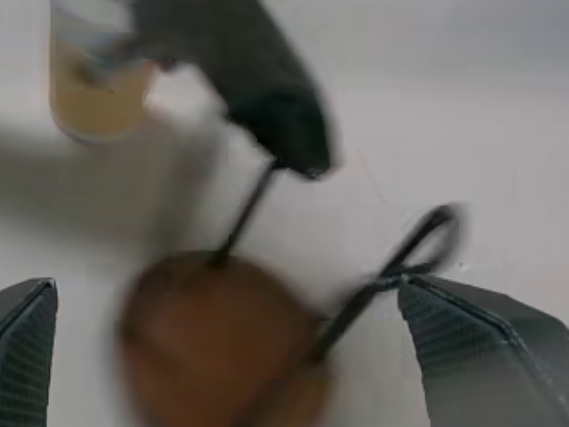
**Relative to pixel <442, 298>, how far back does pixel <96, 377> sit, in millimeters?**
~217 millimetres

**At what distance from the camera does pixel <539, 409> appear, in millimeters?**
~74 millimetres

**Based on this photo, what's the distance between pixel <96, 377> and pixel <260, 265>, in millimeters?**
~113 millimetres

